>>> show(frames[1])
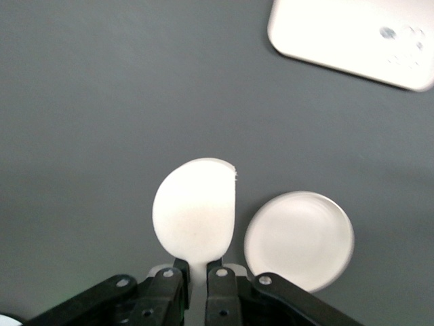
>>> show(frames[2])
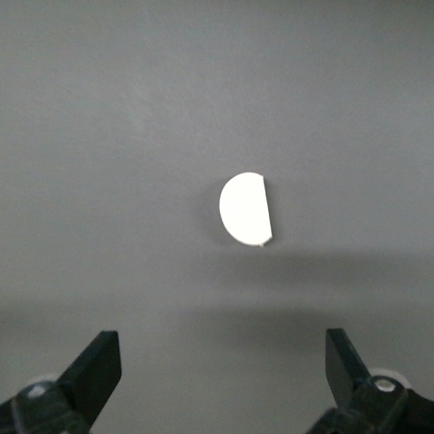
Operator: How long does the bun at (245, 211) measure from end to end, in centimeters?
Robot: 6.5 cm
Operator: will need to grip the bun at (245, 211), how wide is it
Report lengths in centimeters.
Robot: 4.7 cm
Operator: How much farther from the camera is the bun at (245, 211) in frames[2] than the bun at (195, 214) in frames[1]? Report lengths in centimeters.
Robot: 16.9 cm
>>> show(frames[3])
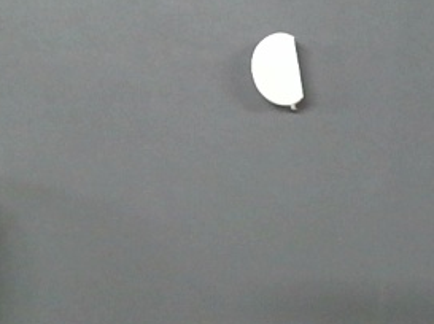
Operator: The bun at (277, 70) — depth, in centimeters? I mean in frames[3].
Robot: 55.4 cm
